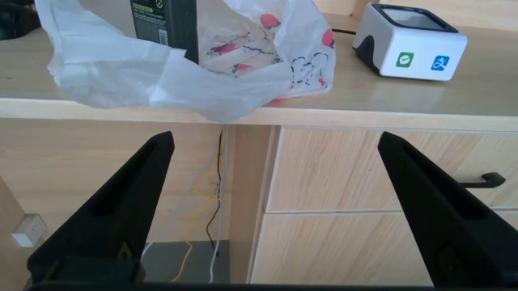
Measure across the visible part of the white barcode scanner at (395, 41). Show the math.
True span ≈ 13.5 cm
Endpoints: (355, 37), (464, 49)
Span in the image = √((464 - 355)² + (49 - 37)²) = 110 px
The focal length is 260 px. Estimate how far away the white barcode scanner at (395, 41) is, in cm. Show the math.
Depth = focal length · true span / span in the image = 260 · 13.5 / 110 = 31.9 cm
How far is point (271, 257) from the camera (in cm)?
40.6
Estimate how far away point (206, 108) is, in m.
0.151
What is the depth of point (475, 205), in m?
0.082
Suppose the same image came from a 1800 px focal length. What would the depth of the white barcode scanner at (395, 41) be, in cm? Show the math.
Depth = focal length · true span / span in the image = 1800 · 13.5 / 110 = 220.9 cm
